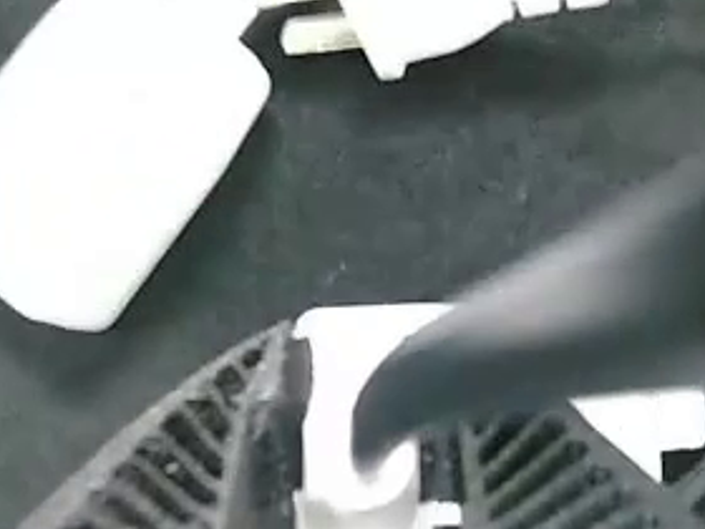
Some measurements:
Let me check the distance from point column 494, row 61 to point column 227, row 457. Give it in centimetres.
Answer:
around 8.9 cm
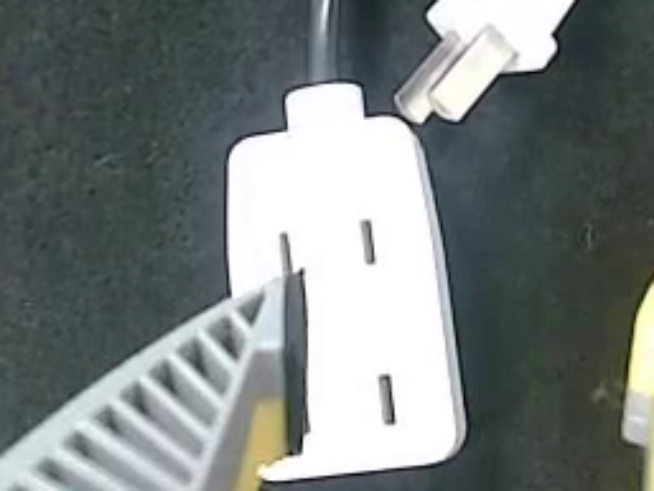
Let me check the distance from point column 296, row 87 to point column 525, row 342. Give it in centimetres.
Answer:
around 5.4 cm
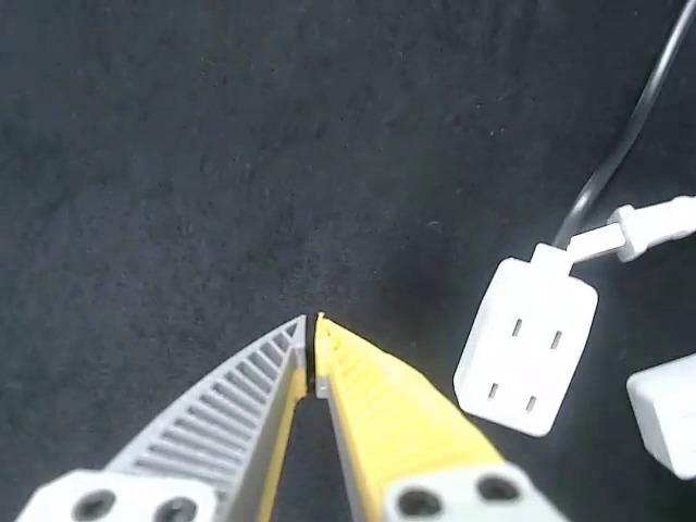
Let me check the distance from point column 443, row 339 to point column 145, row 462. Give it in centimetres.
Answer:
around 10.9 cm
